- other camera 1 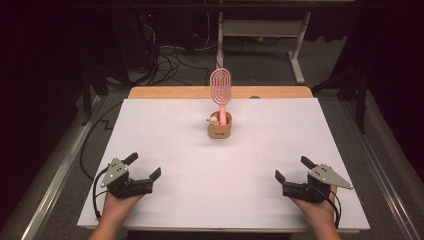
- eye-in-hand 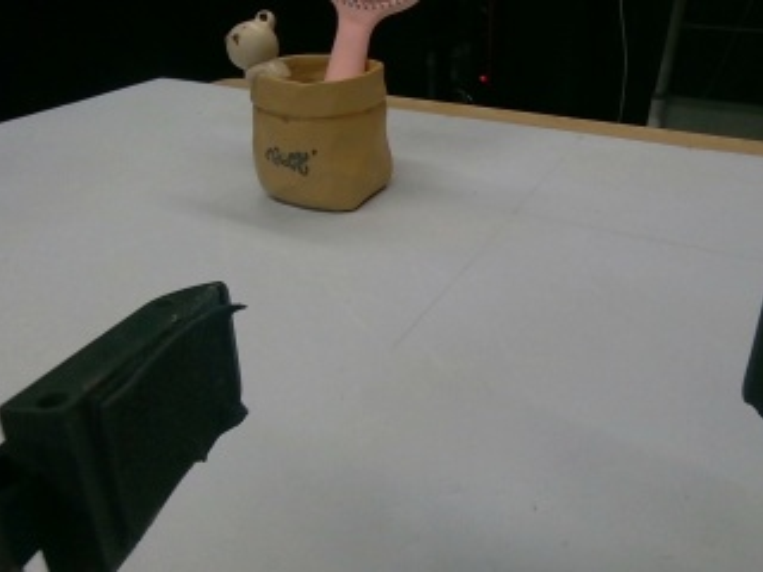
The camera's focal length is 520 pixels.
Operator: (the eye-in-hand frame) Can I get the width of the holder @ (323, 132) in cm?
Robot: 7.6 cm.
